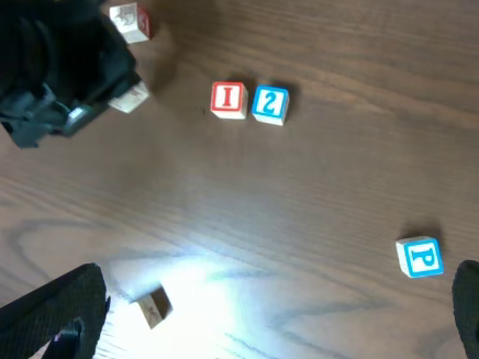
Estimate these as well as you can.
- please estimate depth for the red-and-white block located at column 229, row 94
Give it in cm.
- 34.7 centimetres.
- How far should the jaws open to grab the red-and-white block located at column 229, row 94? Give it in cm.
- 3.5 centimetres.
